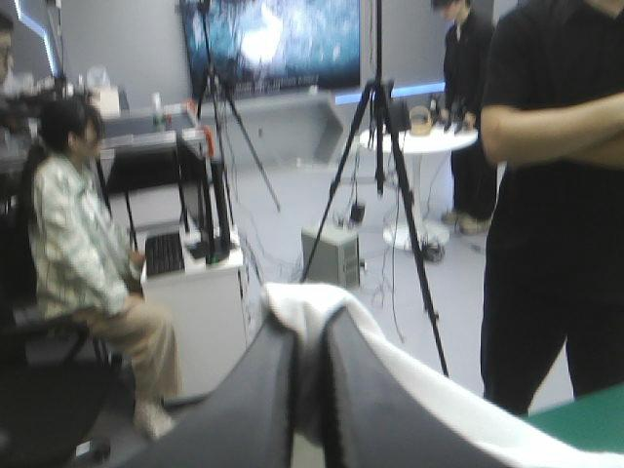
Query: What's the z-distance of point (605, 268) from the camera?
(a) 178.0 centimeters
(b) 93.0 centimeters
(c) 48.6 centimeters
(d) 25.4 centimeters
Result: (b) 93.0 centimeters
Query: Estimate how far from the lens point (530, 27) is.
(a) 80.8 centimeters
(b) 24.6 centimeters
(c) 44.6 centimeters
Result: (a) 80.8 centimeters
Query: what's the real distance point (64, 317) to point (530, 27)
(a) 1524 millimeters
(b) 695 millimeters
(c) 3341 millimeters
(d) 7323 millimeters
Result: (a) 1524 millimeters
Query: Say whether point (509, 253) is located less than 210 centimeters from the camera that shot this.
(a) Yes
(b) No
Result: (a) Yes
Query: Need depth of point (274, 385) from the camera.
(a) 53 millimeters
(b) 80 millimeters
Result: (b) 80 millimeters
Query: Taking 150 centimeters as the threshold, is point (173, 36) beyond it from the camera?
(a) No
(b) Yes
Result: (b) Yes
